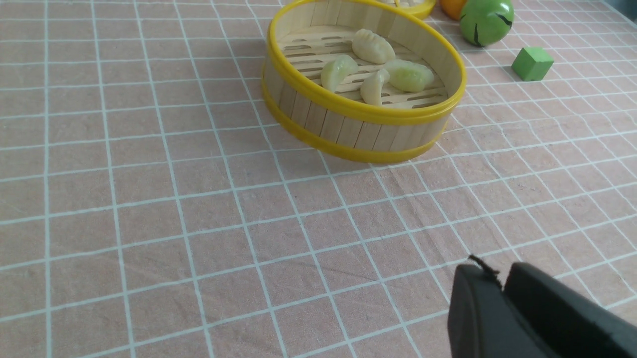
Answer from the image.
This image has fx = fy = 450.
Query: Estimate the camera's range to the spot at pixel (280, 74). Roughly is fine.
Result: Approximately 45 cm
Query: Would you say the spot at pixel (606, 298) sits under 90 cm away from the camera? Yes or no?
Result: Yes
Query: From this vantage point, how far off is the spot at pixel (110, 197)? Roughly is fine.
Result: Approximately 38 cm
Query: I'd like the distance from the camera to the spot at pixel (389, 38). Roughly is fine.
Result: Approximately 58 cm
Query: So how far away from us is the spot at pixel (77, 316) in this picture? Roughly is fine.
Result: Approximately 31 cm
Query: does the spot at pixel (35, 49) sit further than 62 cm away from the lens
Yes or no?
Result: No
